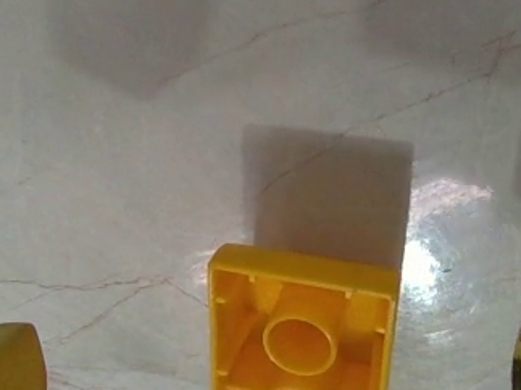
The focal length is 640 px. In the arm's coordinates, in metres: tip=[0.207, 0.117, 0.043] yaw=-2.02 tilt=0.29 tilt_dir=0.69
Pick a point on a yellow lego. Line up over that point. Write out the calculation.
Yellow lego: pixel (300, 324)
Spot straight below the gripper: (301, 291)
Offset right in the picture ≈ -0.001 m
Offset up in the picture ≈ -0.008 m
Picture right, in the arm's axes = (cos(yaw), sin(yaw)) = (cos(-2.02), sin(-2.02)) = (-0.434, -0.901)
Picture up, in the arm's axes = (-sin(yaw), cos(yaw)) = (0.901, -0.434)
Move = offset right * picture right + offset up * picture up = -0.001 * (-0.434, -0.901) + (-0.008) * (0.901, -0.434) = (-0.007, 0.004) m
Goal = tip + move = (0.207, 0.117) + (-0.007, 0.004) = (0.200, 0.121) m
Distance to move = sqrt((-0.007)^2 + 0.004^2) = 0.008 m
Already lined up (within 0.02 m)? 0.008 < 0.02, so yes
